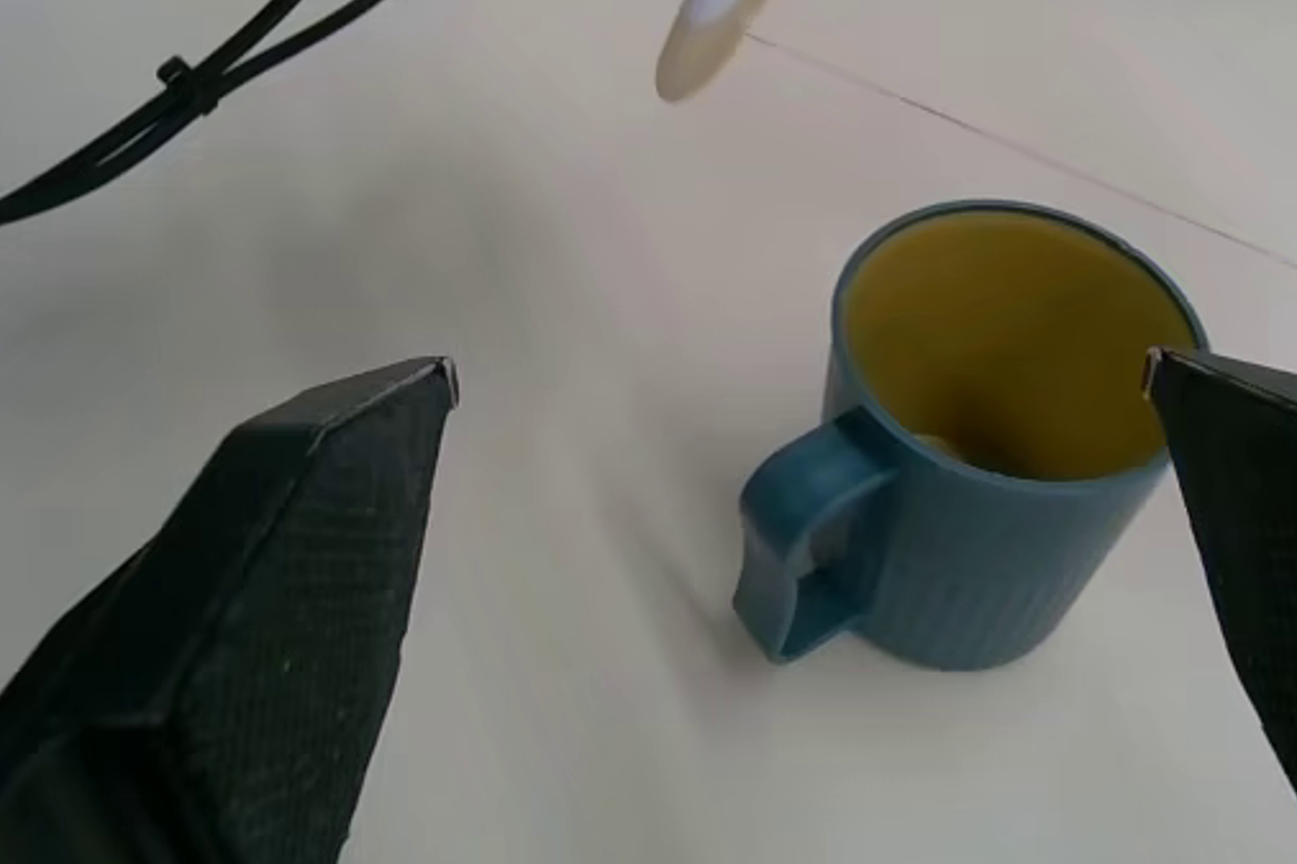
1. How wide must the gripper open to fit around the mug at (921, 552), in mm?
~65 mm
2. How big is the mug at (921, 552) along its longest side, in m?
~0.112 m
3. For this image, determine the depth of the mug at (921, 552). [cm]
~21.2 cm
